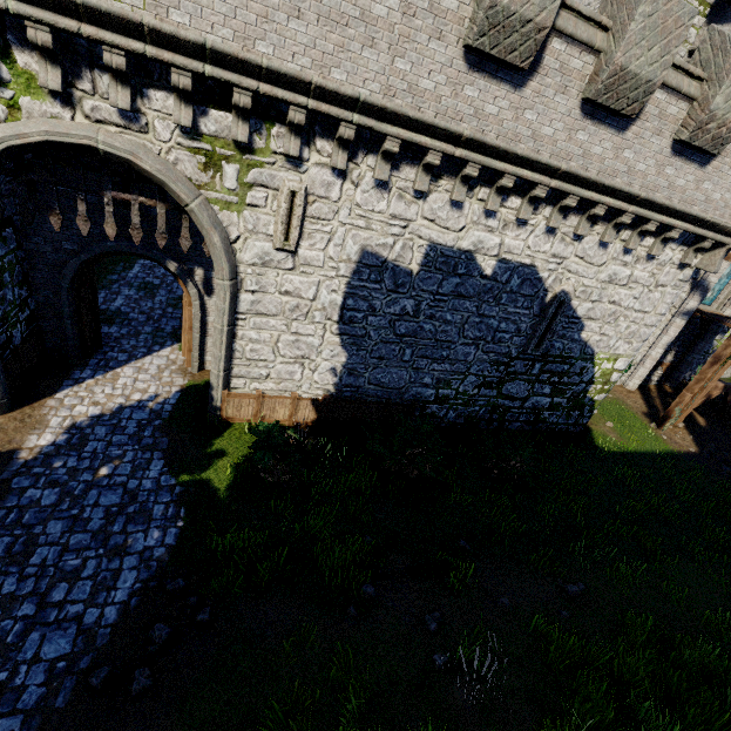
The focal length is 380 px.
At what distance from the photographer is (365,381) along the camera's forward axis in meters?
11.6

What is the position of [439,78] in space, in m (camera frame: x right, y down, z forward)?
(1.43, -5.57, 7.31)

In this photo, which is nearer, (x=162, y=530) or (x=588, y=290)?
(x=162, y=530)

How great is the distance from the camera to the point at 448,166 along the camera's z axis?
8.73 metres

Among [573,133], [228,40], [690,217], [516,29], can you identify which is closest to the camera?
[228,40]

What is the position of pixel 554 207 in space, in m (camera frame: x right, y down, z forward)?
(4.94, -4.15, 9.91)

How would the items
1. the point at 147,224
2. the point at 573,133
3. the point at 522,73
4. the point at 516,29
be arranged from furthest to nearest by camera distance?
the point at 147,224 > the point at 573,133 > the point at 522,73 > the point at 516,29

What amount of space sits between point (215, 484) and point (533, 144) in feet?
35.2

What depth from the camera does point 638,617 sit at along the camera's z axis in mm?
8359

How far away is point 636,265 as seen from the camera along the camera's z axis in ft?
38.5

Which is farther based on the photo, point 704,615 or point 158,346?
point 158,346

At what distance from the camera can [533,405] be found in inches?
559

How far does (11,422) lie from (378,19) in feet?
38.4

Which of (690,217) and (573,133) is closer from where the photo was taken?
(573,133)

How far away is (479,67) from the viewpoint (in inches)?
291

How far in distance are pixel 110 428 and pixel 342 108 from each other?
9.27 meters

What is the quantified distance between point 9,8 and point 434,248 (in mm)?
8512

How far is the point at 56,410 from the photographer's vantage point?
962 centimetres

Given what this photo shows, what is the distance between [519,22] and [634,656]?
39.4 ft

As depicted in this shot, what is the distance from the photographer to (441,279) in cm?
1030

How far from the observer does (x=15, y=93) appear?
20.6 feet

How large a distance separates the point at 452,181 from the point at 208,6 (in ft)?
18.4

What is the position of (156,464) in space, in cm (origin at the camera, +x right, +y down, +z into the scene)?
(-507, 239, 904)
